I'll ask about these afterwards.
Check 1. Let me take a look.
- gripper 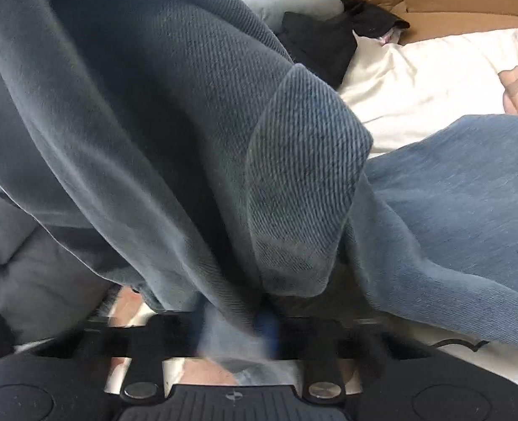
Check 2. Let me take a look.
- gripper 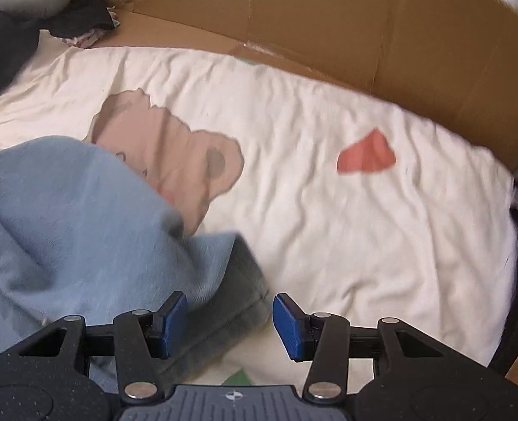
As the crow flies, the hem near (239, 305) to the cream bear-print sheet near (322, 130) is 0.21 m.
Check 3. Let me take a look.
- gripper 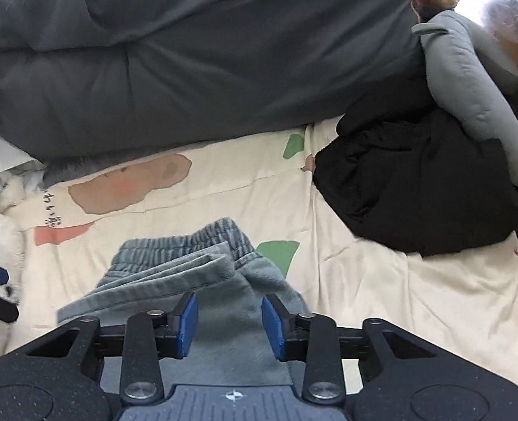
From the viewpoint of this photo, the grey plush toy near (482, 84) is 0.31 m away.
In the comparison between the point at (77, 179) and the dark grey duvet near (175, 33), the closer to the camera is the dark grey duvet near (175, 33).
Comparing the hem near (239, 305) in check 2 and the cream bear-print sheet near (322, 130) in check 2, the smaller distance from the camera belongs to the hem.
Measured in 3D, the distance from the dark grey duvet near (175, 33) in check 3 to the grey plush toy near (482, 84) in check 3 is 0.43 m.
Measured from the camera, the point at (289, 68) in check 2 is 0.42 m away.
